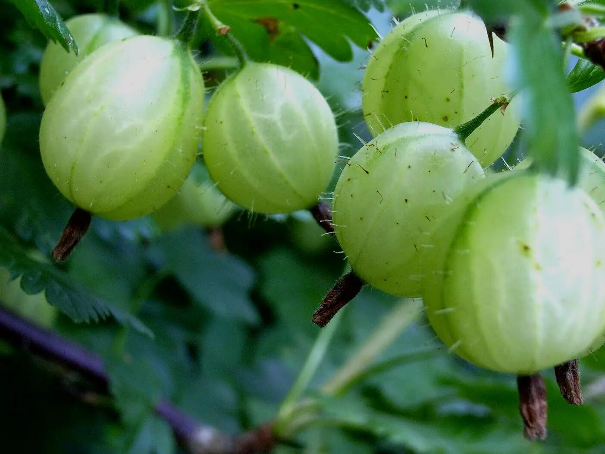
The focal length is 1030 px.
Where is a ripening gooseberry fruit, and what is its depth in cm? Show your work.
Pixel: (524, 275)
Edge pixels: (486, 366), (564, 181)
Size in the image = √((564 - 486)² + (366 - 181)²) = 201 px
Actual size ≈ 1.8 cm
Distance from the camera = focal length · actual size / size in the image = 1030 · 1.8 / 201 = 9.2 cm
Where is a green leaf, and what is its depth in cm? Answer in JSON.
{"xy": [533, 43], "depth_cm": 8.3}
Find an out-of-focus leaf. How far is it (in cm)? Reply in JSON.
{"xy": [285, 8], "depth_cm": 14.5}
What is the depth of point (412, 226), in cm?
10.8
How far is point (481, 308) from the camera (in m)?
0.09
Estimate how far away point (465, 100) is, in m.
0.12
